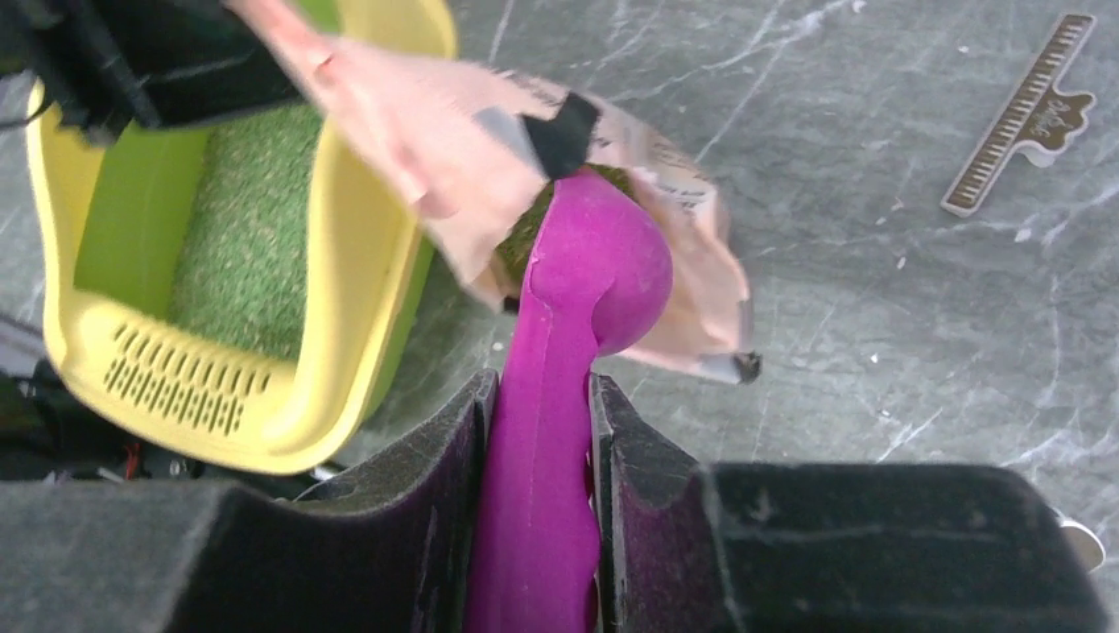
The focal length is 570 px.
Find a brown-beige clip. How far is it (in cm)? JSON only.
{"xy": [1023, 111], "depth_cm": 36.9}
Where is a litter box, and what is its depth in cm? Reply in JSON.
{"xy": [337, 277], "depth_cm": 34.4}
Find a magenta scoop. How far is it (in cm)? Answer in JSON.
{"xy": [582, 277], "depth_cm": 16.6}
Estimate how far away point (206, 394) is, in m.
0.394
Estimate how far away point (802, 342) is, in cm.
39.5
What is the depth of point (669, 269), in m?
0.186
